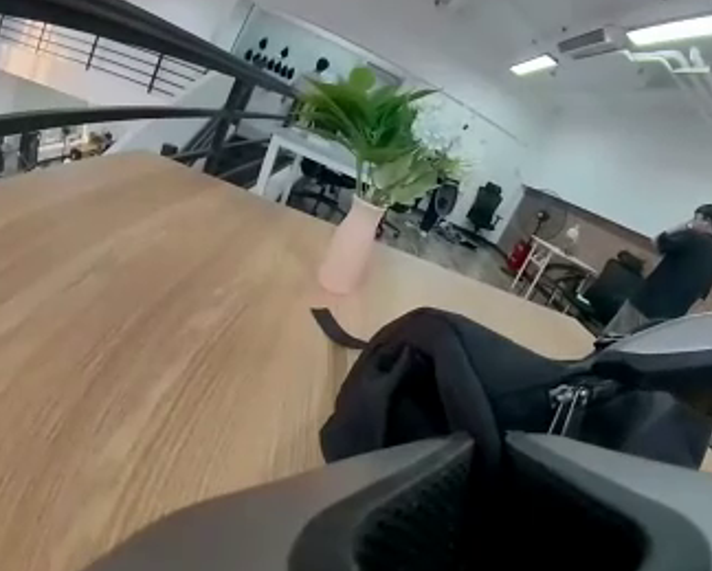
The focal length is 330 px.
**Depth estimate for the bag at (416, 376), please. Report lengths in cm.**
Roughly 12.8 centimeters.

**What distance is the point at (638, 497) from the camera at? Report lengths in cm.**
Roughly 4.3 centimeters.

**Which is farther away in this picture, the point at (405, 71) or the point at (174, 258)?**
The point at (405, 71).

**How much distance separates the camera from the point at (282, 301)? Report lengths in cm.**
Roughly 39.8 centimeters.

